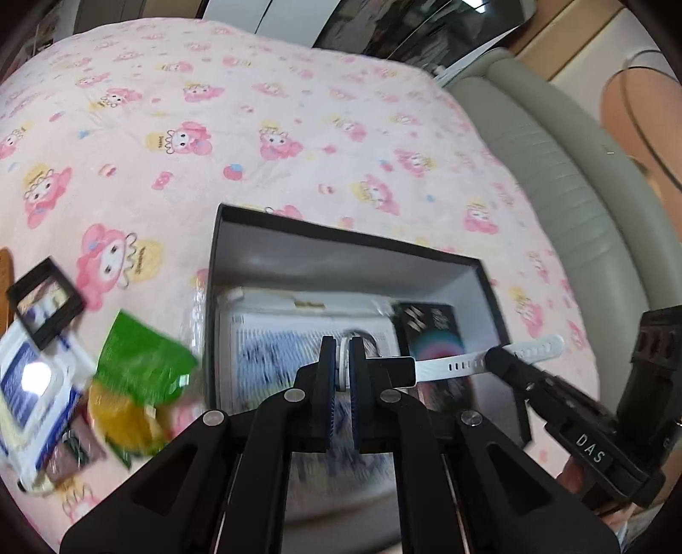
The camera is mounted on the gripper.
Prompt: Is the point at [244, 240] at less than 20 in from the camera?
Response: Yes.

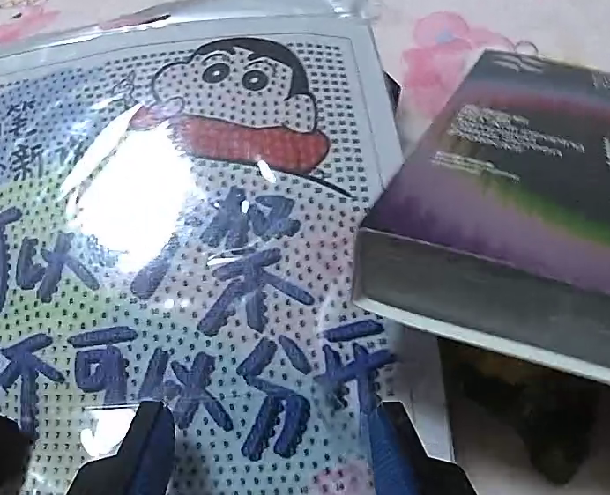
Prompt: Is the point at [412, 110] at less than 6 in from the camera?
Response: No.

